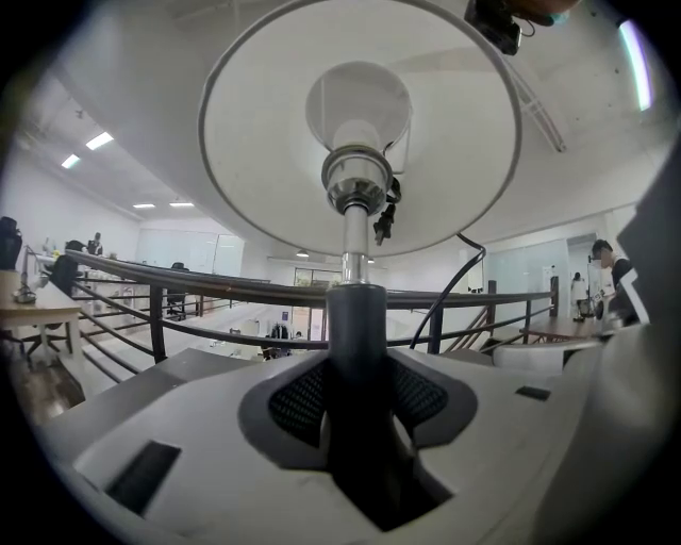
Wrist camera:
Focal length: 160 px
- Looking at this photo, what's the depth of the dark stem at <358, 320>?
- Roughly 0.093 meters.
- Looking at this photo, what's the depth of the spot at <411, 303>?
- Roughly 0.680 meters.
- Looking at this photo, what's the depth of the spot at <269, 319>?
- Roughly 5.080 meters.
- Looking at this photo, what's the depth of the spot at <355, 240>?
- Roughly 0.106 meters.
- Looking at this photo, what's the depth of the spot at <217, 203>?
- Roughly 2.291 meters.
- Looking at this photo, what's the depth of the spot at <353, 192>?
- Roughly 0.112 meters.
